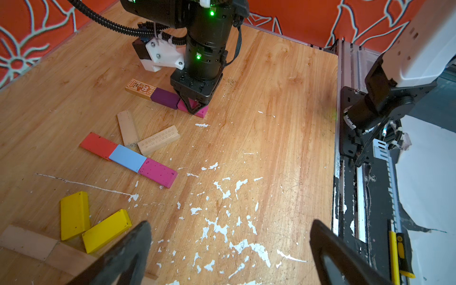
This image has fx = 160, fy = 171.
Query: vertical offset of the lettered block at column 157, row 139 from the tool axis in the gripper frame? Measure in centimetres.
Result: down by 5.4 centimetres
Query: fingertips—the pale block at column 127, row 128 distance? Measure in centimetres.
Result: 30.5 centimetres
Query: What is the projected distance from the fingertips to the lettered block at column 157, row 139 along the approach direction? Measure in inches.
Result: 8.4 inches
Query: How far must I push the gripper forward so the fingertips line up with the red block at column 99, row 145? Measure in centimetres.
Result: 19.3 centimetres
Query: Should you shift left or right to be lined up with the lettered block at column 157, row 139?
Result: left
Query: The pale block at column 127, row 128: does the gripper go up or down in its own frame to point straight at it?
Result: down
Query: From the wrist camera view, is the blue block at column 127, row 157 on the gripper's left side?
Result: yes
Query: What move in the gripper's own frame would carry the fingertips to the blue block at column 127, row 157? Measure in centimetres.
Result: left by 18.6 centimetres; down by 7.3 centimetres; forward by 18.0 centimetres
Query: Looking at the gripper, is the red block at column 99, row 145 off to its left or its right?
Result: left
